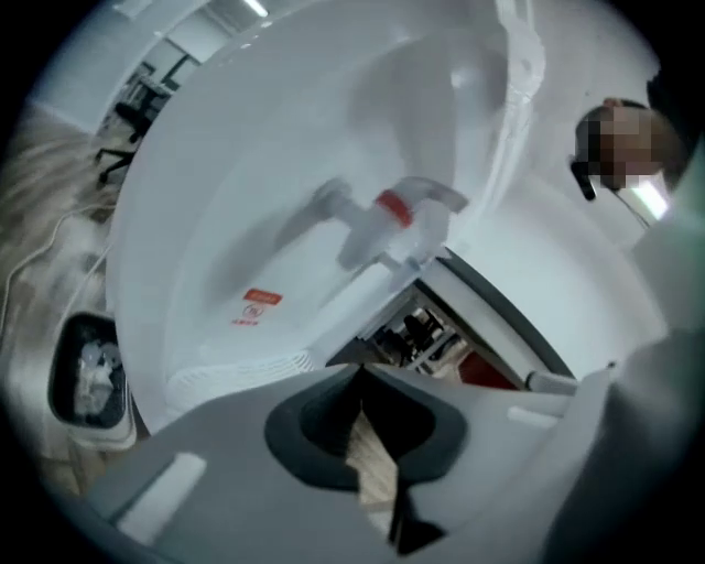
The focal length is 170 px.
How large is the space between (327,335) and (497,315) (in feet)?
1.037

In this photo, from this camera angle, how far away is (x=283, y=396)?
0.061 meters

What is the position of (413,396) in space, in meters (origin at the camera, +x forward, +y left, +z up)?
(0.062, -0.026, -0.050)

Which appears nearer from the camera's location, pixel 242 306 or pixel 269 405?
pixel 269 405

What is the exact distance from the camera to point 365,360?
1087 mm

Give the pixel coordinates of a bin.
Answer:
[89, 370]

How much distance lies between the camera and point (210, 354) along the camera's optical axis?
5.21 inches

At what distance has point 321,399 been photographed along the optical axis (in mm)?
65

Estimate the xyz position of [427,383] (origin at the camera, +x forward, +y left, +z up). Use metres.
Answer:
(0.071, -0.037, -0.051)

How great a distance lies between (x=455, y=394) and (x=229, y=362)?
9.05 inches

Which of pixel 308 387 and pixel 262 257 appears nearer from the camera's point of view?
pixel 308 387

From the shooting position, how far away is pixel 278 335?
0.631 ft

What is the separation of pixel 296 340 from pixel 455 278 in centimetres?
30.0

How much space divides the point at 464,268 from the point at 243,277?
0.334 metres

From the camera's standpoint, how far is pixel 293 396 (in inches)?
2.42

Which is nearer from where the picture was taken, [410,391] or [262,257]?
[410,391]

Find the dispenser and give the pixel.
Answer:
(253, 221)

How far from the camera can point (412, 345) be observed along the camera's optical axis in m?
1.483

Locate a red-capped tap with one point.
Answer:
(392, 207)

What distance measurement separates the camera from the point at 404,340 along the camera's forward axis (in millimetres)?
1560
